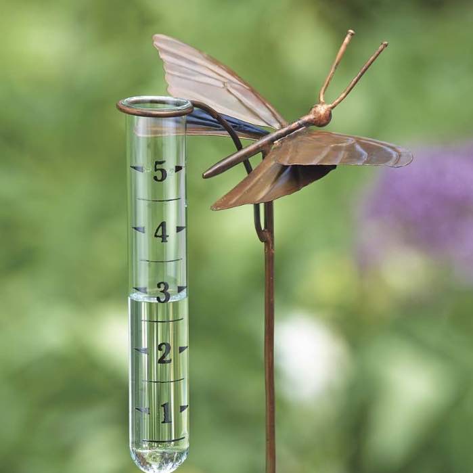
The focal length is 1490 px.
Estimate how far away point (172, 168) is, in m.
0.64
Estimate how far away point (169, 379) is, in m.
0.66
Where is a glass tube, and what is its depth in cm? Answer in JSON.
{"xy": [157, 285], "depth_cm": 65.4}
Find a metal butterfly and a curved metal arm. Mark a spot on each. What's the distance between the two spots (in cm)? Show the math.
Metal butterfly: pixel (254, 111), depth ≈ 65.5 cm
Curved metal arm: pixel (244, 162), depth ≈ 63.3 cm
Difference across the image ≈ 2.4 cm
Depth difference = 65.5 - 63.3 = 2.2 cm
Straight-line distance = √(difference across the image² + depth difference²) = √(2.4² + 2.2²) = 3.3 cm
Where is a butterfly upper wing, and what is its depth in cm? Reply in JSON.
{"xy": [338, 150], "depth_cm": 60.2}
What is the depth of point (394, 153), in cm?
60.7
